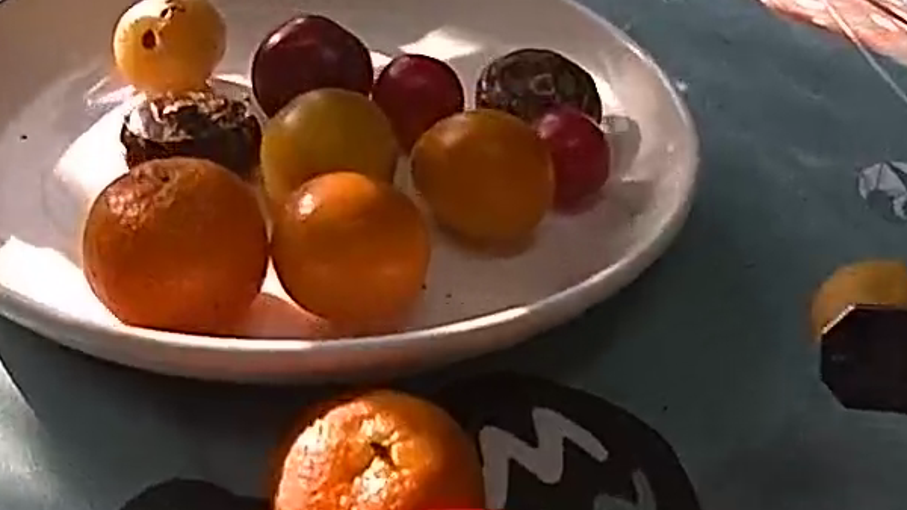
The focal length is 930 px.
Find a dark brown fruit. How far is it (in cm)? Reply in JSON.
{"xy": [534, 79], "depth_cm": 30.3}
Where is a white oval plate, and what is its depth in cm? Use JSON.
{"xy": [5, 127], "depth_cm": 28.3}
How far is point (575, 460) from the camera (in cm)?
22.7
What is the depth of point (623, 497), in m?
0.223
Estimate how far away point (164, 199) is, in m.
0.207
